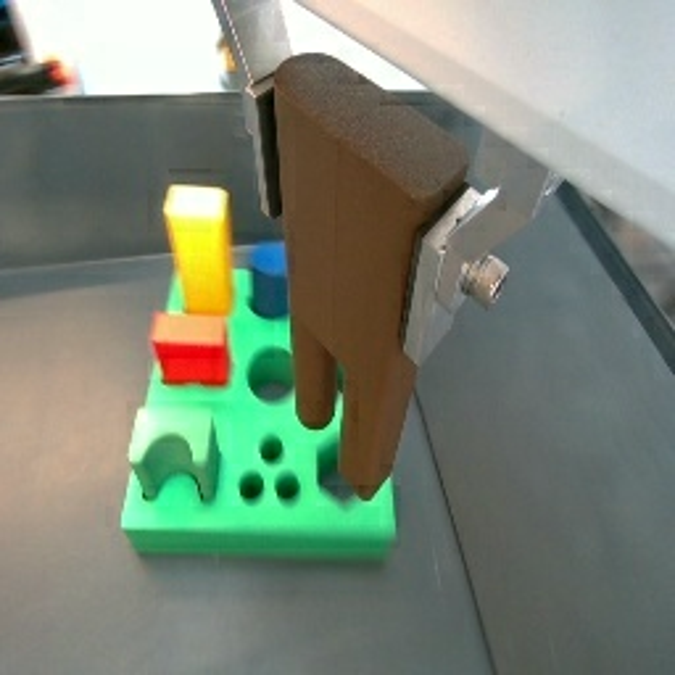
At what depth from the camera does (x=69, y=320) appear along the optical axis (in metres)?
0.484

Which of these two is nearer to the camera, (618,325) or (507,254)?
(618,325)

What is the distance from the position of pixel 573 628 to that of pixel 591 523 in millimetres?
62

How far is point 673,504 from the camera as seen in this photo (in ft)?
0.968

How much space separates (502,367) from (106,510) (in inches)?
15.62

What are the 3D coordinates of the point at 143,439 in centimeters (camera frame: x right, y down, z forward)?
(-14.4, 5.9, 31.7)

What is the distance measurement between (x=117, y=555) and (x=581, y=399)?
1.390 feet

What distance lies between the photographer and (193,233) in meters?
0.379

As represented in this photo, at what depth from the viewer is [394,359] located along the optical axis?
0.138 m

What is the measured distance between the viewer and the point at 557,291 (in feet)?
1.282

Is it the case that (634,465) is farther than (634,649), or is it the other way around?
(634,465)

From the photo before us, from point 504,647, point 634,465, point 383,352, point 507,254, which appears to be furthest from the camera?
point 507,254

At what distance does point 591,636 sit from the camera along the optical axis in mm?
307

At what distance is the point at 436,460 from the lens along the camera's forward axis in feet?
1.426

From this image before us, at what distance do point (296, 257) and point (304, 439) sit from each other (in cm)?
24.8

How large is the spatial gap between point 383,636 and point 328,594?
55mm

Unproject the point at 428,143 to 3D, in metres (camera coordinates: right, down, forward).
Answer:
(0.026, -0.039, 0.109)

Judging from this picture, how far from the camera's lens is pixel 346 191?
118 millimetres

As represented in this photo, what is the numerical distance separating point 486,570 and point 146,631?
299 millimetres

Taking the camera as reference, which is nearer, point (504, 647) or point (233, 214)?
point (504, 647)

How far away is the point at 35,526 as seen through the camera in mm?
373

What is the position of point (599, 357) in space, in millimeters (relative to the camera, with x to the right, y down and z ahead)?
(233, 13, 351)

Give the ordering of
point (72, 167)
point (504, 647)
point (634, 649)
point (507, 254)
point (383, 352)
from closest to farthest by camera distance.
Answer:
point (383, 352) → point (634, 649) → point (504, 647) → point (507, 254) → point (72, 167)
